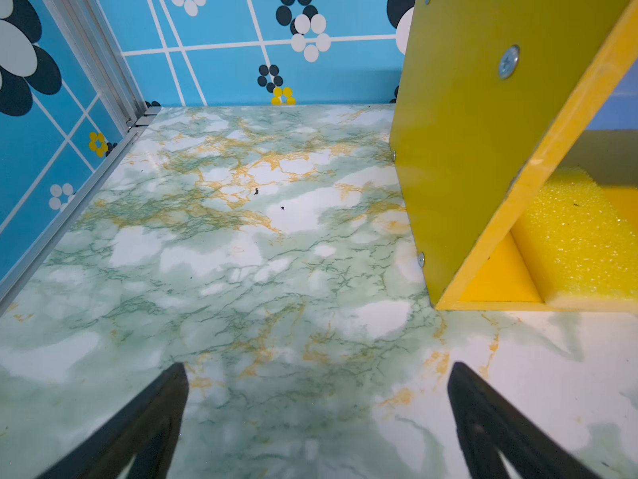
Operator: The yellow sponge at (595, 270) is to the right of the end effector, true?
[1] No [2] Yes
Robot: [2] Yes
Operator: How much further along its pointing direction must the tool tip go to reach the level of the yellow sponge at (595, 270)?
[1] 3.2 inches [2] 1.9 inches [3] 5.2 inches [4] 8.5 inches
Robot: [1] 3.2 inches
